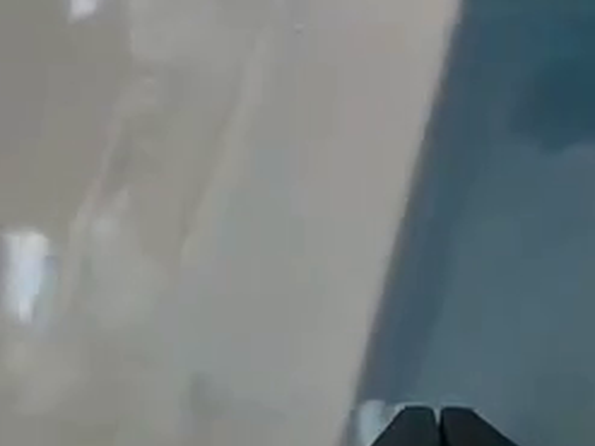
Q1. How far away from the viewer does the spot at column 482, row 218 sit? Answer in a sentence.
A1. Seen from the camera, the spot at column 482, row 218 lies at a depth of 25.4 centimetres.

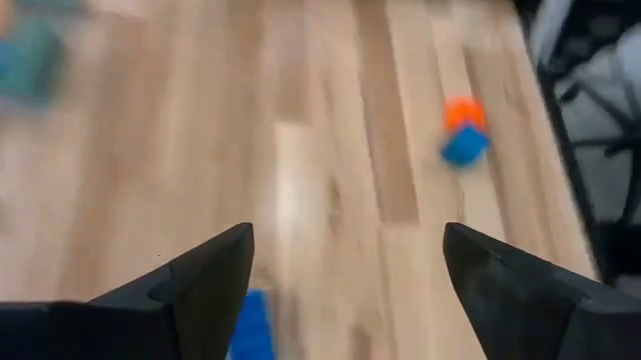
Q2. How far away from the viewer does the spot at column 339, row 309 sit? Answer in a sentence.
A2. Seen from the camera, the spot at column 339, row 309 lies at a depth of 25.9 centimetres.

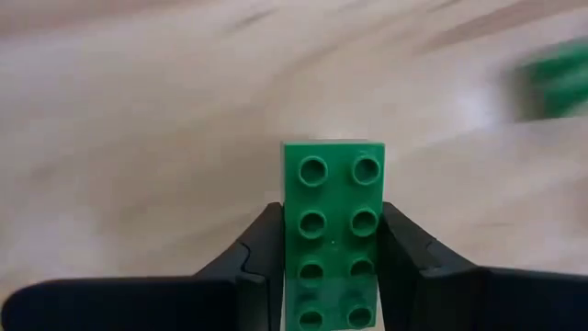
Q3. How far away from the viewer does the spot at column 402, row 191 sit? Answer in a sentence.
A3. Seen from the camera, the spot at column 402, row 191 lies at a depth of 14.6 centimetres.

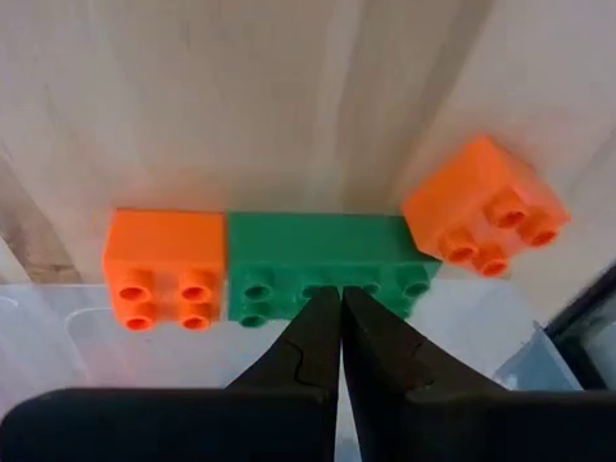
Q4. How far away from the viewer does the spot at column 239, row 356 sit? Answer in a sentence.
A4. Seen from the camera, the spot at column 239, row 356 lies at a depth of 20.1 centimetres.

